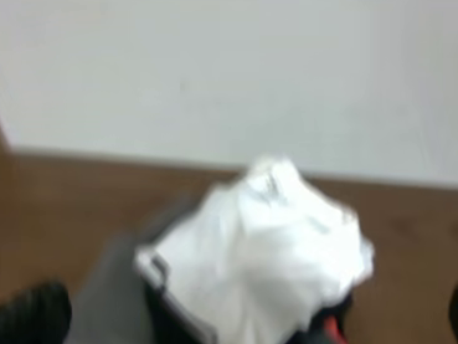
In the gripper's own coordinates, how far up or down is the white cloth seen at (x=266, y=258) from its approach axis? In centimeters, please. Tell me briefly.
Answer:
Move 19 centimeters down.
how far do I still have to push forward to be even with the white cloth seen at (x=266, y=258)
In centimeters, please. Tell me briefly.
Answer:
Something like 24 centimeters.
